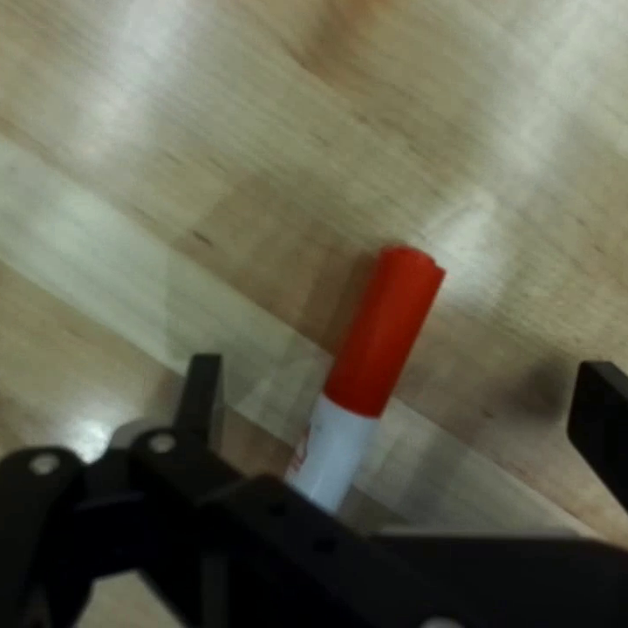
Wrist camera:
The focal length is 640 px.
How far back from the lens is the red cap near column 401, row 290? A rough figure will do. That's 15 cm.
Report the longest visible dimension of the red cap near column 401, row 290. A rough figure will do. 4 cm end to end.
